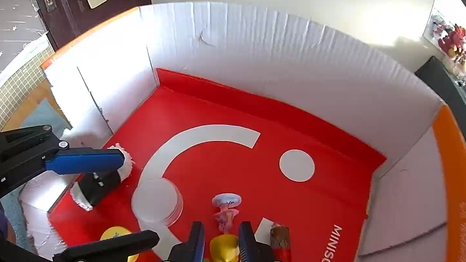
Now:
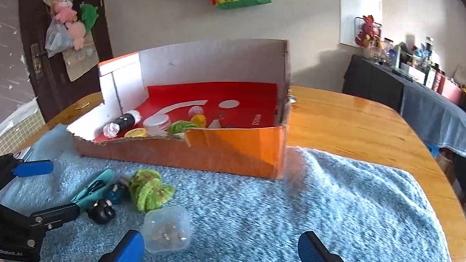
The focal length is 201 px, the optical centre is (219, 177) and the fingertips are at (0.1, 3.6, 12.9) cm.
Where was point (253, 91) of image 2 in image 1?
[333, 147]
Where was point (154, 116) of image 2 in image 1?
[156, 169]
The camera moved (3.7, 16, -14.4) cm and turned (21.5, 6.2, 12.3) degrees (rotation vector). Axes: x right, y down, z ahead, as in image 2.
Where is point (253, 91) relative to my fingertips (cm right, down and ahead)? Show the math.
Match in image 1: (333, 147)
Lens distortion: noticeable, but triangulation still works here
With the camera's turn undone = (333, 147) rotated by (-21.5, -6.2, -12.3) degrees = (305, 202)
Parallax in y = 202 − 91 = 111 px
Pixels from centre = 202 − 177 = 25 px
Depth = (focal length × move down − pixels from centre × move ahead) / parallax = (201 × 16 − 25 × (-14.4)) / 111 = (3216 − (-360)) / 111 = 3576 / 111 = 32.2 cm
Right of the camera ≈ 5.9 cm
Down from the camera ≈ -14.9 cm
Offset = (right, down, depth) − fingertips = (5.9, -14.9, 32.2) − (0.1, 3.6, 12.9) = (5.8, -18.5, 19.3) cm
Would closing now pinch that exact spot? no
